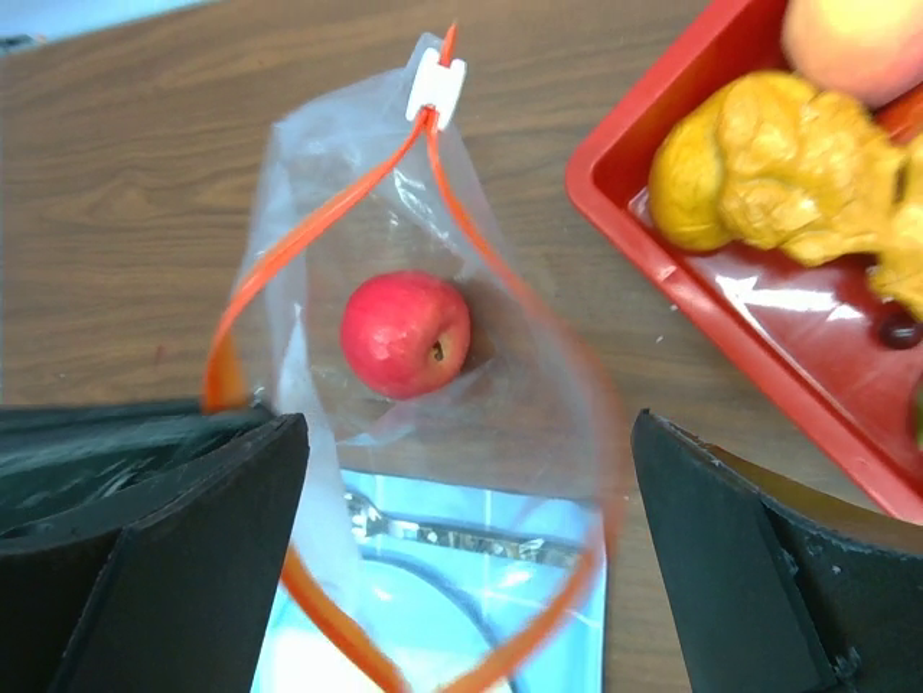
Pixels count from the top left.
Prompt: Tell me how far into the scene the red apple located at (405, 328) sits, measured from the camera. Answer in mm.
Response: about 315 mm

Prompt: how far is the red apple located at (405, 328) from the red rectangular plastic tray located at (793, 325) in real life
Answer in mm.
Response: about 210 mm

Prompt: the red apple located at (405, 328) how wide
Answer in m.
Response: about 0.076 m

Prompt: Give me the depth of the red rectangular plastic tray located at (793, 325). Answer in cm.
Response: about 30.3 cm

